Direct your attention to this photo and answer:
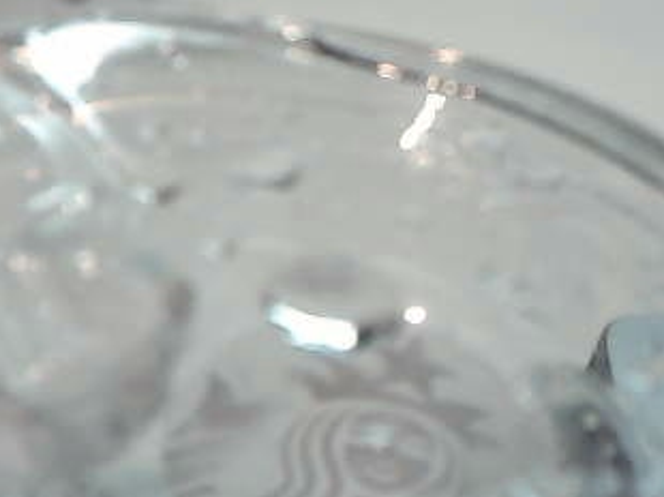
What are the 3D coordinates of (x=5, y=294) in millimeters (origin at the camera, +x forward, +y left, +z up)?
(211, 69, -10)

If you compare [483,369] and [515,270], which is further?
[515,270]

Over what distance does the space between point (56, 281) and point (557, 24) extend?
7.08 inches

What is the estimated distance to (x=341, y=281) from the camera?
0.731ft

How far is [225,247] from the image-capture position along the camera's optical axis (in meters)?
0.229

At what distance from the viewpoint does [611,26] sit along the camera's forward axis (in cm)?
31.1

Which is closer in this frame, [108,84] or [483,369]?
[483,369]

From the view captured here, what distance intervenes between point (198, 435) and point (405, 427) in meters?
0.041

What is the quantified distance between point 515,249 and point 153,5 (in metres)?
0.131

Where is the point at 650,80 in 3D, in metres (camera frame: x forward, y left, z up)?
(0.288, -0.096, 0.051)

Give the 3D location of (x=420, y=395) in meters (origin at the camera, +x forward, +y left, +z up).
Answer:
(0.200, -0.018, -0.030)

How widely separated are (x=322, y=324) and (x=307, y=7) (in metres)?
0.124

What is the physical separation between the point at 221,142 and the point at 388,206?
4.8 cm

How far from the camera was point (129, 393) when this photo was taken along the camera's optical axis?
0.195m

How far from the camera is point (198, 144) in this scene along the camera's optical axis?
25.2cm

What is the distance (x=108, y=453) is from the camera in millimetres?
183

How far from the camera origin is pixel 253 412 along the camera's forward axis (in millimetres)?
195

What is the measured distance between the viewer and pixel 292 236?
233 mm

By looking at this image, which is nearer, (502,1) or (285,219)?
(285,219)

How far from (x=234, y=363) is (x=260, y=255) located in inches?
1.29

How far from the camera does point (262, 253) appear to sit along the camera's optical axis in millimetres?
228

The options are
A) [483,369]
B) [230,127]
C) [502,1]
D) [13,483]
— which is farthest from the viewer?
[502,1]

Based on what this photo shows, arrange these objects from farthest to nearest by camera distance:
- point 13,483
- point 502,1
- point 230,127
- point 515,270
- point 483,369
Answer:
point 502,1 > point 230,127 > point 515,270 > point 483,369 > point 13,483
